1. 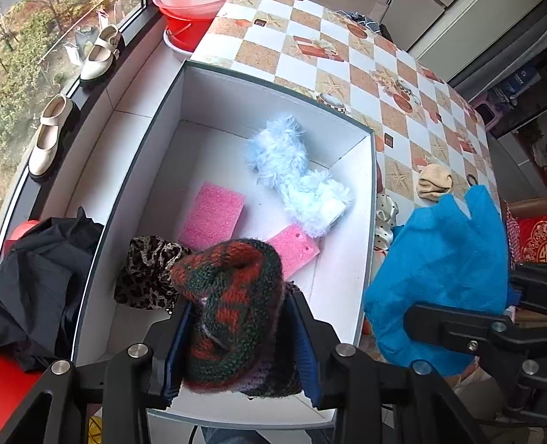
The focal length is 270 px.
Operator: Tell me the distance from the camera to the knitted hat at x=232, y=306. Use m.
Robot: approximately 0.079 meters
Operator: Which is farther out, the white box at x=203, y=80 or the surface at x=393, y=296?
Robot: the white box at x=203, y=80
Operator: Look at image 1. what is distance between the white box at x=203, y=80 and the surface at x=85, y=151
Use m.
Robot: approximately 0.729 meters
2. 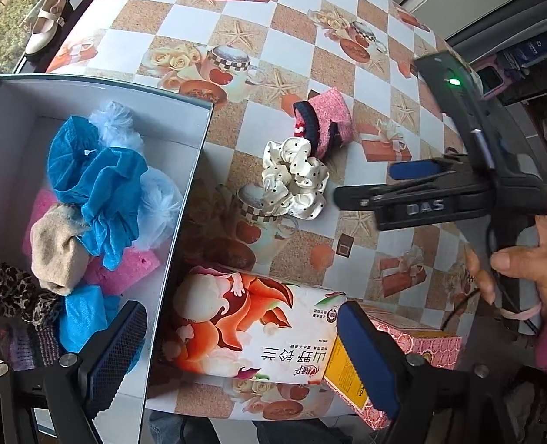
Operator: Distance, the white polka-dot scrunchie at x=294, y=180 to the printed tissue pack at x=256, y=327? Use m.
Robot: approximately 0.137 meters
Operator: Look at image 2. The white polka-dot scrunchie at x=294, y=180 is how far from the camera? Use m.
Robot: approximately 0.251 meters
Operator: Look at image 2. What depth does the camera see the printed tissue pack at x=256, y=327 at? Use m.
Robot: approximately 0.199 meters
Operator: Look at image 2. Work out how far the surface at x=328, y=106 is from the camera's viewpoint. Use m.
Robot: approximately 0.269 meters
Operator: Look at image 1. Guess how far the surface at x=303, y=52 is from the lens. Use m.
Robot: approximately 0.400 meters
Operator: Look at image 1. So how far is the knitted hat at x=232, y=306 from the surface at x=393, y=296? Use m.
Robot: approximately 0.077 meters
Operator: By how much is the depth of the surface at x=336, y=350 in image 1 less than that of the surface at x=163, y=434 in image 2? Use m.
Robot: 0.270 meters
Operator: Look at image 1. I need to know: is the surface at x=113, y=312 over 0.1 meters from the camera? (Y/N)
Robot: Y
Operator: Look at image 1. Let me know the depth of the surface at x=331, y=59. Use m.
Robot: approximately 0.420 meters
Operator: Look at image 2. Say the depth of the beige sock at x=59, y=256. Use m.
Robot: approximately 0.155 meters
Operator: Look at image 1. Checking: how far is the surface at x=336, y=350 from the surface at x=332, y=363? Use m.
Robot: approximately 0.005 meters
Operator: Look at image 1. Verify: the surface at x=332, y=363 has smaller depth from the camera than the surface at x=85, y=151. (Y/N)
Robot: Y
